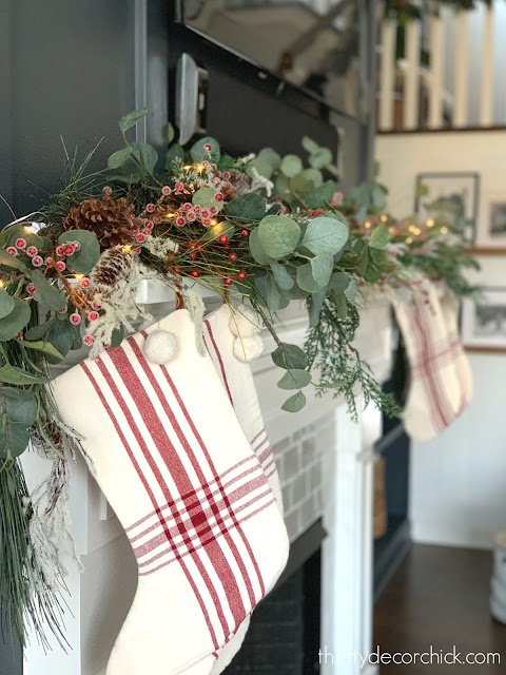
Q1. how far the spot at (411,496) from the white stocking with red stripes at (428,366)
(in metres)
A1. 1.68 meters

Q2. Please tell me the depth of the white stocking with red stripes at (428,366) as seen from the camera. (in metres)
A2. 4.00 meters

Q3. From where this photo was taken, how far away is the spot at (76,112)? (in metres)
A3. 2.63 meters

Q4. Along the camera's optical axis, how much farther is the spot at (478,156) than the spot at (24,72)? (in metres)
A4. 2.75 meters

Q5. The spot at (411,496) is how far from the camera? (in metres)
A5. 5.57 meters

